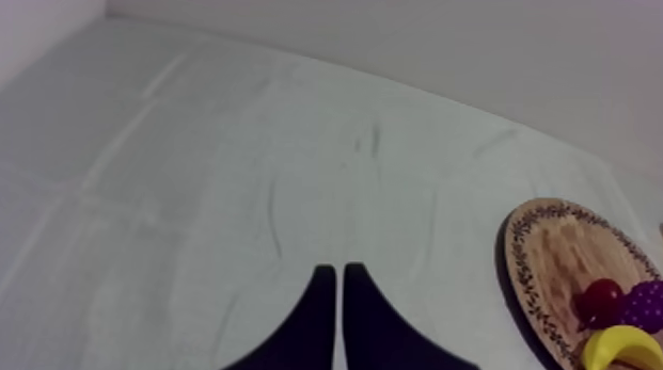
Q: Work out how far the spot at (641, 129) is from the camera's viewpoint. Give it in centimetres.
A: 65.8 cm
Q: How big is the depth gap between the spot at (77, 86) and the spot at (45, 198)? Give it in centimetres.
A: 13.3 cm
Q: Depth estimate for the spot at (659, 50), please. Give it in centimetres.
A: 55.1 cm
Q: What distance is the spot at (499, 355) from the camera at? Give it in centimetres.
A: 32.0 cm
